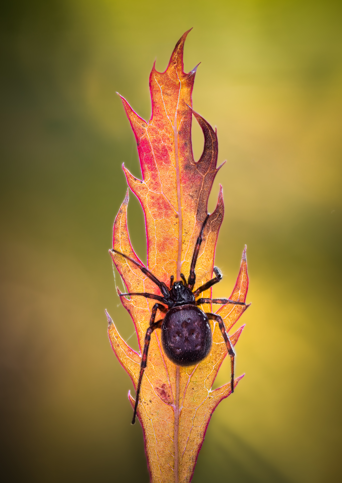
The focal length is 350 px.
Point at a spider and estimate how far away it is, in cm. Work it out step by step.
Location: (183, 318)
Edge pixels: (133, 423), (208, 216)
Size in the image = sqrt((208 - 133)^2 + (423 - 216)^2) = 220 px
True size ≈ 1.7 cm
Distance = focal length * true size / size in the image = 350 * 1.7 / 220 = 2.7 cm
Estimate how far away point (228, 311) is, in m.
0.027
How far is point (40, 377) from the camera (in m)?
0.037
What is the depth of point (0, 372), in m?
0.036
